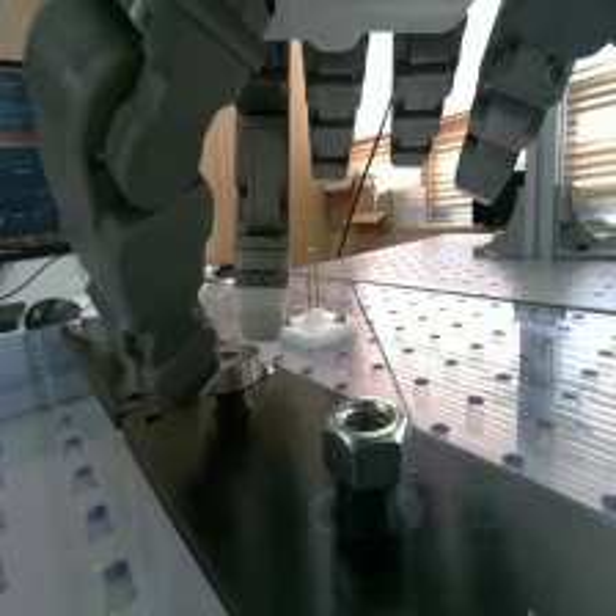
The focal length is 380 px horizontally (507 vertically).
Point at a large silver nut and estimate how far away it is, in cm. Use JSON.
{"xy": [364, 438], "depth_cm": 8.1}
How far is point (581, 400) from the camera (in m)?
0.138
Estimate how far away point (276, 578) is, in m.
0.076
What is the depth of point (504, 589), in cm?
7.0
